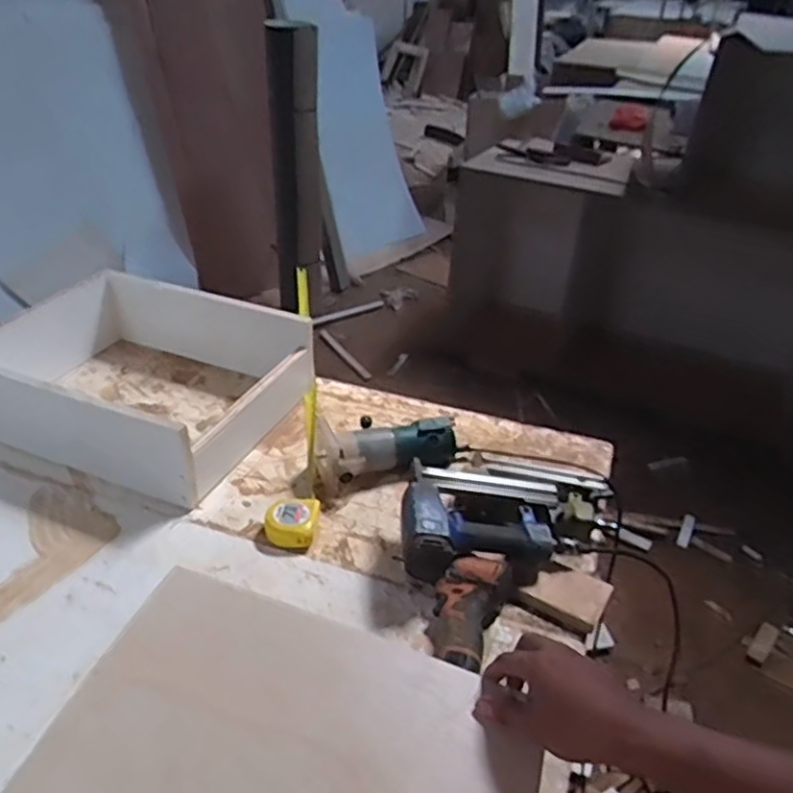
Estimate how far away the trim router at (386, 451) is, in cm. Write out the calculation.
Edges: (314, 447), (459, 448)
Actual span: about 22.6 cm
Span in the image = sqrt((459 - 314)^2 + (448 - 447)^2) = 145 px
Focal length: about 680 px
Depth = focal length * actual span / span in the image = 680 * 22.6 / 145 = 106.0 cm
